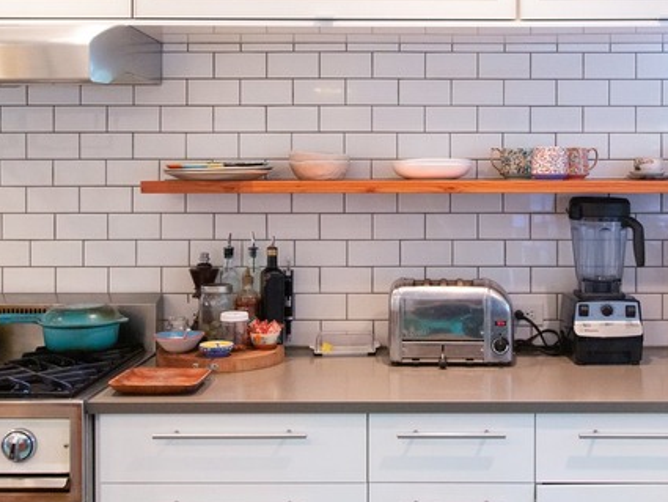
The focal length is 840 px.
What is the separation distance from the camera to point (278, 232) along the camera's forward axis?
2.87 metres

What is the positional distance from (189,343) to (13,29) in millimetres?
1027

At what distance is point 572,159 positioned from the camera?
253 centimetres

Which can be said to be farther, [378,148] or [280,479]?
[378,148]

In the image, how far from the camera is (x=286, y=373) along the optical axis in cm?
253

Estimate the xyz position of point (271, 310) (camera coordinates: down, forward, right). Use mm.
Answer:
(190, 2765, -198)

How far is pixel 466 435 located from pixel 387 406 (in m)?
0.22

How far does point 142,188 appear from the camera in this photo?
2622mm

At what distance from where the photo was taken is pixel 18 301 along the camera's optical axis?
294cm

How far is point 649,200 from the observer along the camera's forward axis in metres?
2.71

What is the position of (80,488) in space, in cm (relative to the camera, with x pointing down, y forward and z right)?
(60, 227, -63)

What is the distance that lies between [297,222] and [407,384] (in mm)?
758

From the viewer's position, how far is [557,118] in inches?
107

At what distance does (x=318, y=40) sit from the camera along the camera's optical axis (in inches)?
108

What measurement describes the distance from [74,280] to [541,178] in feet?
5.25

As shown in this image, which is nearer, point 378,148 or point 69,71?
point 69,71

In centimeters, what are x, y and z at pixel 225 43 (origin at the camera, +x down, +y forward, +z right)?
(-70, 282, -36)

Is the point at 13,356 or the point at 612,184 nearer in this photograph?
the point at 612,184

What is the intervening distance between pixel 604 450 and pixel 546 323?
68 centimetres

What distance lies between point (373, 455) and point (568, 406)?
0.52 meters

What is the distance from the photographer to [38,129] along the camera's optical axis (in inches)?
115
